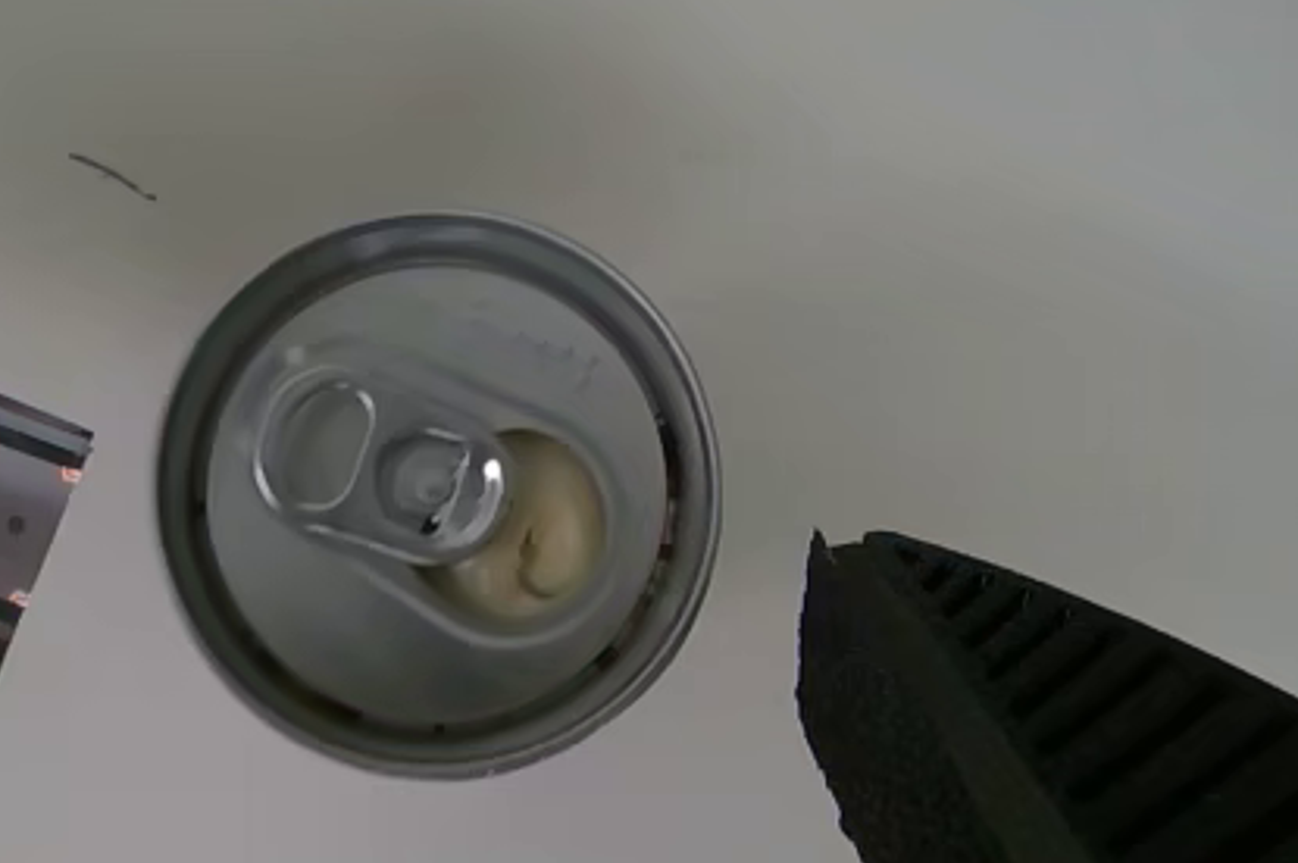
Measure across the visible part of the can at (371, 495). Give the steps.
Real span ≈ 12.1 cm
Edge pixels: (157, 495), (717, 495)
Span in pixels = 717 - 157 = 560 px
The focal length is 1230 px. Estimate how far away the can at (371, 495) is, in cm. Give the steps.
Depth = focal length * real span / span in pixels = 1230 * 12.1 / 560 = 26.6 cm
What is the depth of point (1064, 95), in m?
0.28
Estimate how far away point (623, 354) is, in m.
0.27
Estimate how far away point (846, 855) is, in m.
0.26
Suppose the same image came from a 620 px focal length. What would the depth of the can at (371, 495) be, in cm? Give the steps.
Depth = focal length * real span / span in pixels = 620 * 12.1 / 560 = 13.4 cm
